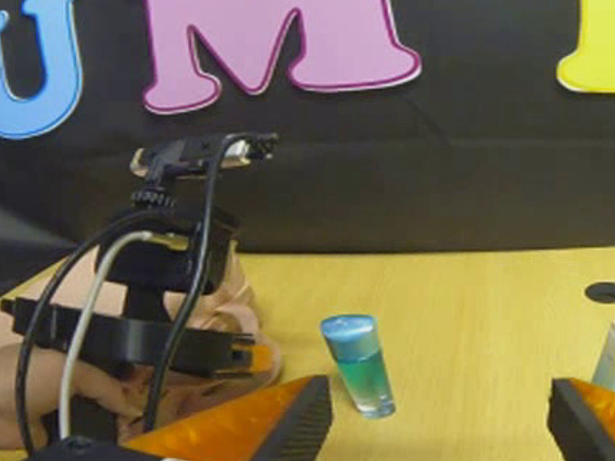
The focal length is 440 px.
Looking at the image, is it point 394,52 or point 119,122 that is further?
point 119,122

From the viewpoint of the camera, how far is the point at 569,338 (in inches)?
14.19

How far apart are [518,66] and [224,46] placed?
34.5 cm

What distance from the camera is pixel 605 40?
0.35 metres

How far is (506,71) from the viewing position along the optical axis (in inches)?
16.21

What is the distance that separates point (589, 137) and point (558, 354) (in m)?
0.29

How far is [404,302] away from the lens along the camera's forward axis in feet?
1.63

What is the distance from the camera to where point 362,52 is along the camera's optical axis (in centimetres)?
44.5

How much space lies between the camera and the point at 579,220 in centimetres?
49.3

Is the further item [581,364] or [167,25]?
[167,25]

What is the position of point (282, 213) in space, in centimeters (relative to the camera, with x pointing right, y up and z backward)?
(-3.7, 2.7, -61.8)

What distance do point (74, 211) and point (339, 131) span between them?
1.903 feet

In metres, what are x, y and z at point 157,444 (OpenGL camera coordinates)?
(-0.046, -0.063, -0.097)

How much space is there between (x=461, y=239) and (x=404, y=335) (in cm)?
19.9

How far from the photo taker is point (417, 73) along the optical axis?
1.460 feet

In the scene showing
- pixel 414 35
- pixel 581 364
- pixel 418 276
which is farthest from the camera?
pixel 418 276

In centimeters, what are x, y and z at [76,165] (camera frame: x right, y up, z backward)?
(-43.1, 12.8, -67.7)

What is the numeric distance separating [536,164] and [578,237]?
0.14 m

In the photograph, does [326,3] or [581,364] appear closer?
[581,364]

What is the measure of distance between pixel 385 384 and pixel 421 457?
7.4 centimetres

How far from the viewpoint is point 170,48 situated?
0.50 metres

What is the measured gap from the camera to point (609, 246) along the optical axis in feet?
1.64

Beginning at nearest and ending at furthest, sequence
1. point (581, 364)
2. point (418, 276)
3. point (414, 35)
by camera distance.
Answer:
point (581, 364) → point (414, 35) → point (418, 276)
